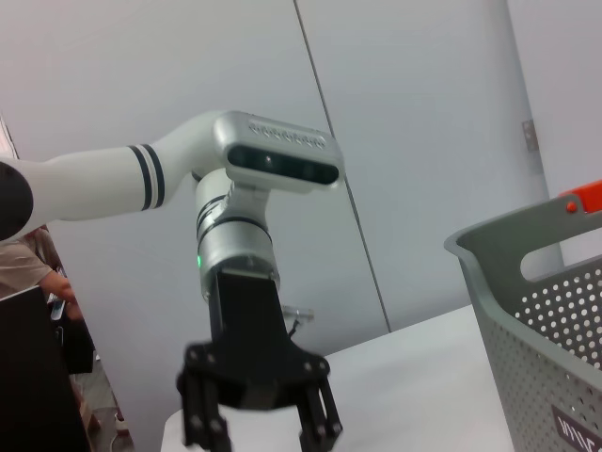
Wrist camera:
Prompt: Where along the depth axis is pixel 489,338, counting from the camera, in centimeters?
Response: 43.1 cm.

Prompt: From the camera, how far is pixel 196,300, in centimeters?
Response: 82.3 cm.

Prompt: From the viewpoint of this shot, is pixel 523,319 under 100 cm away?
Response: Yes.

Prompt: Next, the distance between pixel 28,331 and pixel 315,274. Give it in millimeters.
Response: 385 mm.

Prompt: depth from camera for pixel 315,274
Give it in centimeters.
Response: 84.7 cm.

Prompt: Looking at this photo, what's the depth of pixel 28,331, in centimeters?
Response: 64.8 cm.

